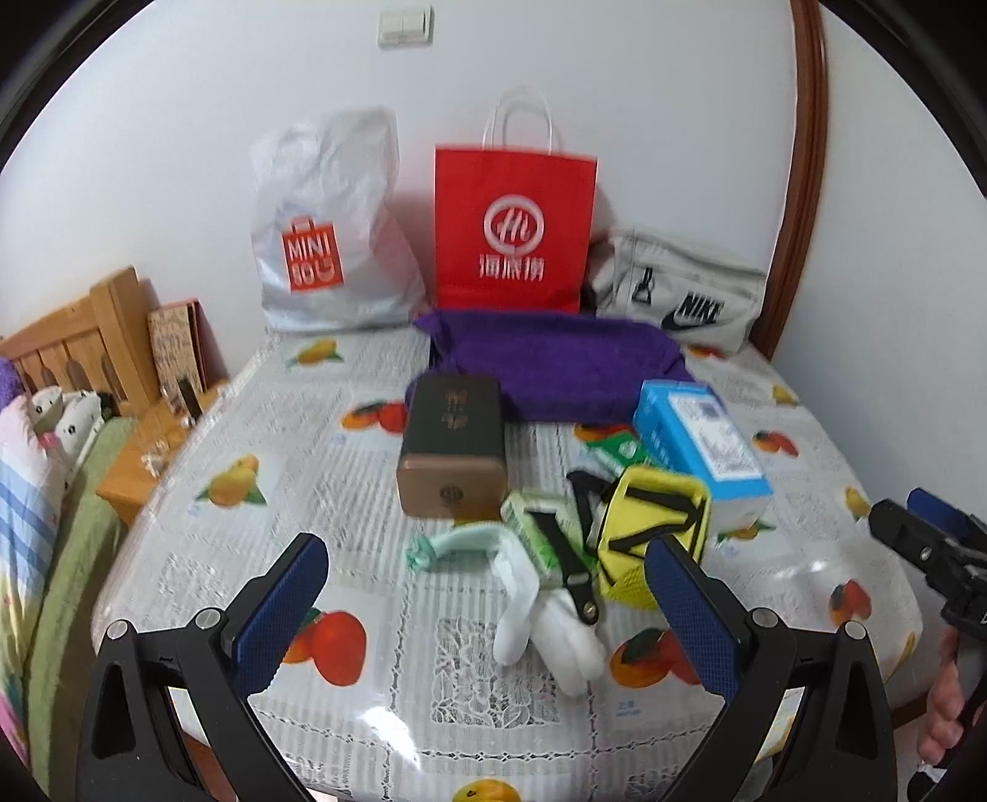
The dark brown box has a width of 77 mm.
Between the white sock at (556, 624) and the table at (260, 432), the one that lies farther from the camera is the table.
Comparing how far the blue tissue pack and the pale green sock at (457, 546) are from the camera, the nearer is the pale green sock.
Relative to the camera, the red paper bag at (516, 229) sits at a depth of 490 mm.
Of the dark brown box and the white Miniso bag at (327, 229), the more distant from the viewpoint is the white Miniso bag.
